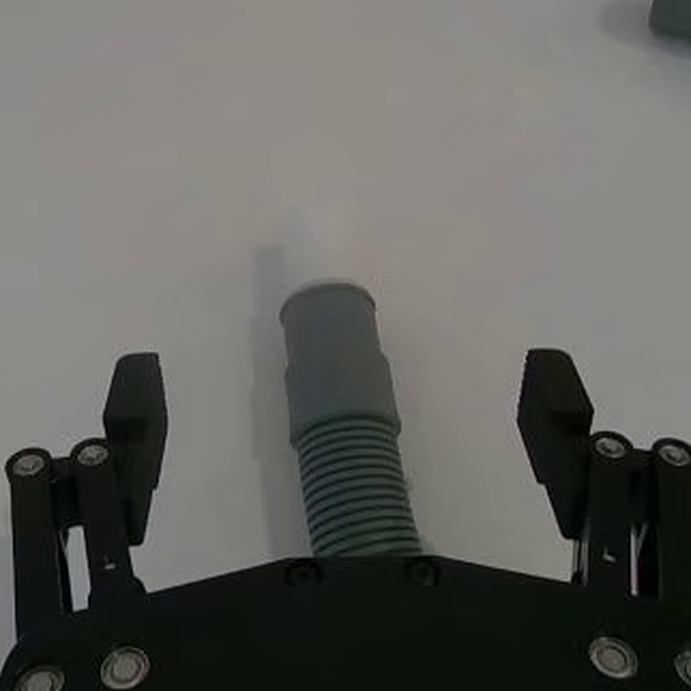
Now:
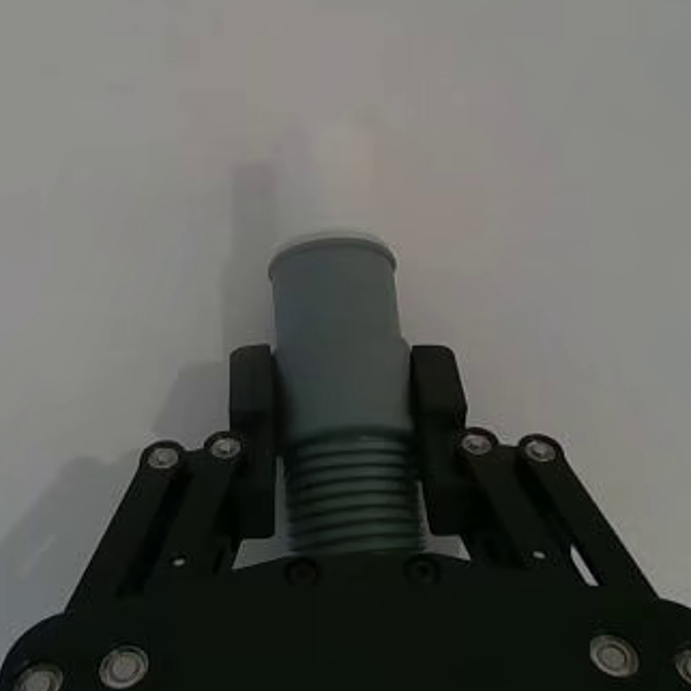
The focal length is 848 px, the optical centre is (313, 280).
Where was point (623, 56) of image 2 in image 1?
[568, 144]
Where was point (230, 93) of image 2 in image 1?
[253, 196]
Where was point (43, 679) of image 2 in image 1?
on the gripper
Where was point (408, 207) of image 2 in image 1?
[392, 270]
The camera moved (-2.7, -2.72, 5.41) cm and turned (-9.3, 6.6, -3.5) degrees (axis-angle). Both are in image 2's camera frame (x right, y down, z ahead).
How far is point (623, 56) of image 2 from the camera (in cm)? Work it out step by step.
Same point in image 1: (568, 144)
Lens distortion: small
Without the rotation = (568, 144) rotated by (9.3, -6.6, 3.5) degrees = (484, 17)
Shift in x = 484 - 623 = -139 px
Pixels from centre = 484 - 313 = 171 px
Depth = (focal length · move right - pixels from centre · move ahead) / shift = (848 · (-2.7) - 171 · 5.41) / (-139) = (-2289.6 - 925.11) / (-139) = -3214.71 / (-139) = 23.1 cm
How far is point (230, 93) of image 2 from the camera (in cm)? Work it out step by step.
Same point in image 1: (253, 196)
Lens distortion: small
Without the rotation = (253, 196) rotated by (9.3, -6.6, 3.5) degrees = (160, 44)
Shift in x = 160 - 230 = -70 px
Pixels from centre = 160 - 313 = -153 px
Depth = (focal length · move right - pixels from centre · move ahead) / shift = (848 · (-2.7) - (-153) · 5.41) / (-70) = (-2289.6 - (-827.73)) / (-70) = -1461.87 / (-70) = 20.9 cm
